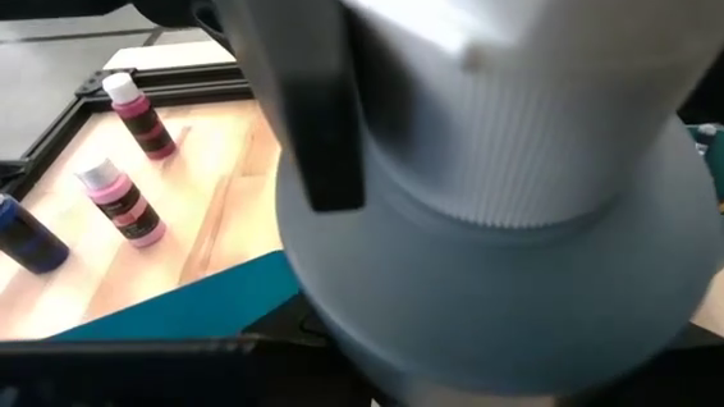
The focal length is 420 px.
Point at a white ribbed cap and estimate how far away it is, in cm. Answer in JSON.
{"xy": [120, 87], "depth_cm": 42.8}
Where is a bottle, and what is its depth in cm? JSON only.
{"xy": [134, 110], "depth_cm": 44.0}
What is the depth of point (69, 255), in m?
0.392
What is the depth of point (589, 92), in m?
0.042
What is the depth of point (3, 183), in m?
0.443
